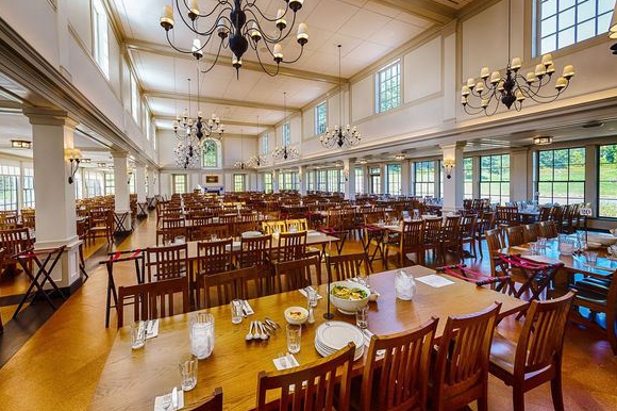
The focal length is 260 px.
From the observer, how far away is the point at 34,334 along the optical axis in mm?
2719

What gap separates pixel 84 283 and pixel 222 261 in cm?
275

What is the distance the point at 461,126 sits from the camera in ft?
23.3

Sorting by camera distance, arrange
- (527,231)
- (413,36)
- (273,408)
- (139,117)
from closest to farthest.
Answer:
(273,408) < (527,231) < (413,36) < (139,117)

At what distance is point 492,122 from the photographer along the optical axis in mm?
6435

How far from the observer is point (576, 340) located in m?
3.10

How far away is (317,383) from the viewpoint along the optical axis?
1.23 m

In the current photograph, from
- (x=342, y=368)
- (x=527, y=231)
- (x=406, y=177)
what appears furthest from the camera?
(x=406, y=177)

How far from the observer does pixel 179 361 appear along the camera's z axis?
1.34 metres

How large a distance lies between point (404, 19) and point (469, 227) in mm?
5651

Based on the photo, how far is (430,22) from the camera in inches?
291

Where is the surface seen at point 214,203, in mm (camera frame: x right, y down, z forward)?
(-3325, -100, 8782)

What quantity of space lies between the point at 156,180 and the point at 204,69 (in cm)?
1204

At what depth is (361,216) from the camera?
7474 mm

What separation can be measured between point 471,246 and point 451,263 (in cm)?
96

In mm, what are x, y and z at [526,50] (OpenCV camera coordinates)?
(4650, -3411, 6051)

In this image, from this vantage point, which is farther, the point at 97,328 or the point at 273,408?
the point at 97,328

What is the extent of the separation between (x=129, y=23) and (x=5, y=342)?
7.26 metres

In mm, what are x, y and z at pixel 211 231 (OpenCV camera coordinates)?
(-1777, 440, 4566)

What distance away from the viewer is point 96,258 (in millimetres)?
5508

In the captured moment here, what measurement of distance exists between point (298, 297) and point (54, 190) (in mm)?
3958

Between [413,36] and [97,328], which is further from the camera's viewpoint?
[413,36]
